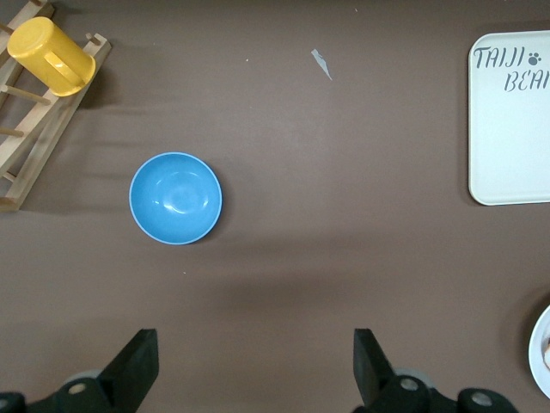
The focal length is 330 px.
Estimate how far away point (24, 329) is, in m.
0.547
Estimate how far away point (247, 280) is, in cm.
54.5
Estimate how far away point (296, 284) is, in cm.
54.6
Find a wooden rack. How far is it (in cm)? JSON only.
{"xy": [40, 128], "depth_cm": 47.0}
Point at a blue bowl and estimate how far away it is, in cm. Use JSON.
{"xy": [174, 188], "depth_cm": 51.5}
